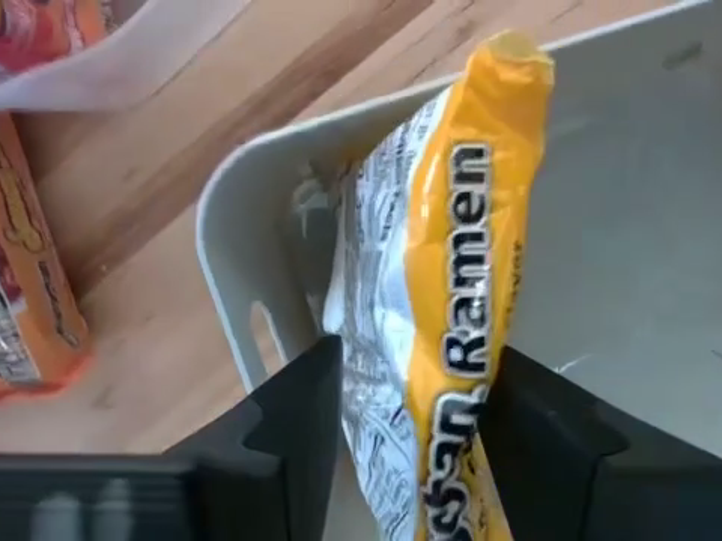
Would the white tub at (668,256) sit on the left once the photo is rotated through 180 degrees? yes
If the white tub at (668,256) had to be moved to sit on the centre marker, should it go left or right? left
